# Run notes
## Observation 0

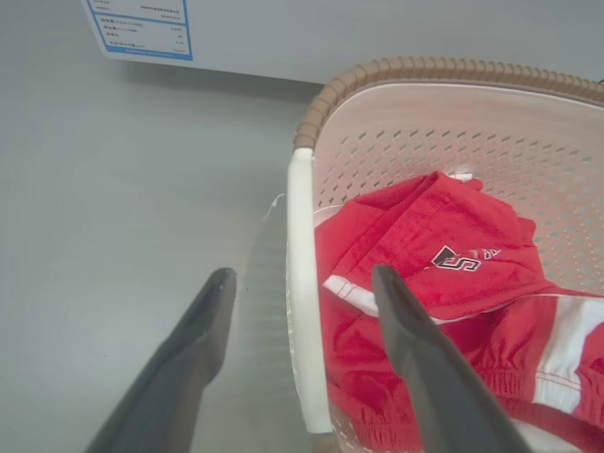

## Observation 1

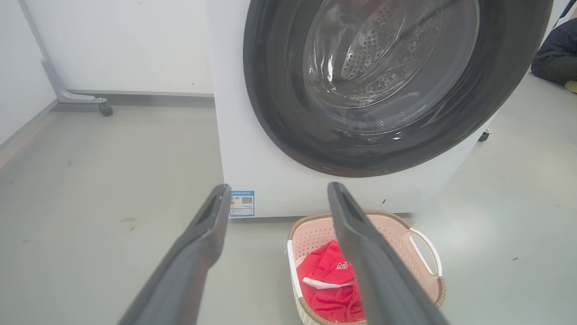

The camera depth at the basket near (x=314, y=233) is 0.59 metres.
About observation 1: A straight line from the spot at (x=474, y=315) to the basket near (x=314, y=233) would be 0.43 metres long.
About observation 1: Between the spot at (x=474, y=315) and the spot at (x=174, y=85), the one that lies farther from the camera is the spot at (x=174, y=85).
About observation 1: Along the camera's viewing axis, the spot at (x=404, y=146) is 0.50 metres out.
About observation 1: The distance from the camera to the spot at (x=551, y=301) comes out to 0.59 metres.
